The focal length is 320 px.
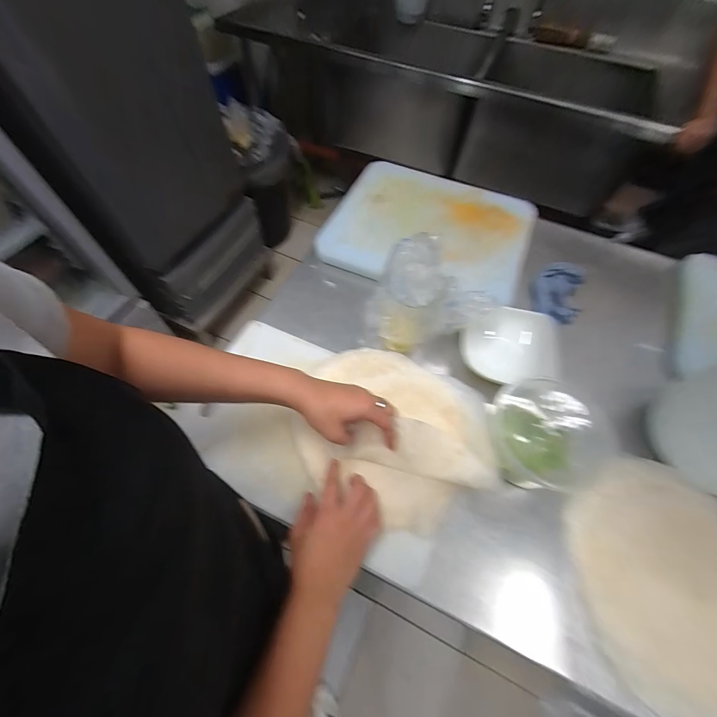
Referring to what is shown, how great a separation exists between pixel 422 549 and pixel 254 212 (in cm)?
145.0

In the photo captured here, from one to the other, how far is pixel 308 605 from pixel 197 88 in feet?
4.659

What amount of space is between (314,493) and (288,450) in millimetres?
73

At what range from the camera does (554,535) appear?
16.85 inches

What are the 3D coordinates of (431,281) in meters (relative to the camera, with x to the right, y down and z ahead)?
(0.099, -0.104, 0.437)

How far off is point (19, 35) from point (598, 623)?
5.674ft

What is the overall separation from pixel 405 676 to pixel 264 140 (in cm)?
206.3

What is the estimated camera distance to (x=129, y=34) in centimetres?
90.0

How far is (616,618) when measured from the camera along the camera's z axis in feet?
1.267

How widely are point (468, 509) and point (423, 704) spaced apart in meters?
0.885

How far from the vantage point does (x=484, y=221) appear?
69.6 cm

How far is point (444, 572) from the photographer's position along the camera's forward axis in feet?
1.326

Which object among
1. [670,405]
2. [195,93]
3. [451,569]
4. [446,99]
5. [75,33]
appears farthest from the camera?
[446,99]

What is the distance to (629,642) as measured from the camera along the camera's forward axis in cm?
37.4

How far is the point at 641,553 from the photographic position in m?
0.416

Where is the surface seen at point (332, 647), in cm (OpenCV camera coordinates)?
(-7.9, 88.3, 98.8)

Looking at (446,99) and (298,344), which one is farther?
(446,99)

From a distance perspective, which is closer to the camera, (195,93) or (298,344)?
(298,344)

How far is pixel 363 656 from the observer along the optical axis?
3.177 feet

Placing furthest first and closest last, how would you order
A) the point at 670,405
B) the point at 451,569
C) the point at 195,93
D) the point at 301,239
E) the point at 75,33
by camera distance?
the point at 301,239, the point at 195,93, the point at 75,33, the point at 670,405, the point at 451,569

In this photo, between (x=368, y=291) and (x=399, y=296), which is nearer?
(x=399, y=296)

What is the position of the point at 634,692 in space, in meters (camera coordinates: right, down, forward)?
(0.300, 0.362, 0.350)

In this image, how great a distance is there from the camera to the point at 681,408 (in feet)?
1.564
